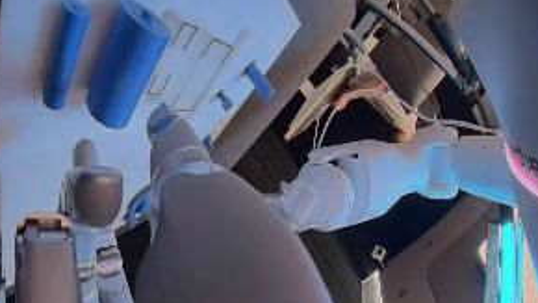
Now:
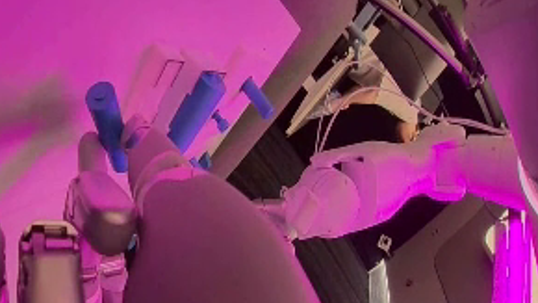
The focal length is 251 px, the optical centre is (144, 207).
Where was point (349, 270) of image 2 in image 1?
[343, 278]
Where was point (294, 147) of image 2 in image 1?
[290, 153]
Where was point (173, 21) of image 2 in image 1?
out of view
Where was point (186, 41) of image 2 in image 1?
[201, 15]
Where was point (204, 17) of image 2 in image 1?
out of view
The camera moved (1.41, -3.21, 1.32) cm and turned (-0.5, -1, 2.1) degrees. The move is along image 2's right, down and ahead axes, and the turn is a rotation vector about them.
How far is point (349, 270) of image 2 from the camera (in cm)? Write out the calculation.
In image 1: (343, 278)
Lens distortion: too large to triangulate
Depth by eye ≈ 200.7 cm
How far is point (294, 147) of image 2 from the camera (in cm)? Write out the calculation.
In image 1: (290, 153)
Lens distortion: too large to triangulate
Depth by eye ≈ 216.1 cm
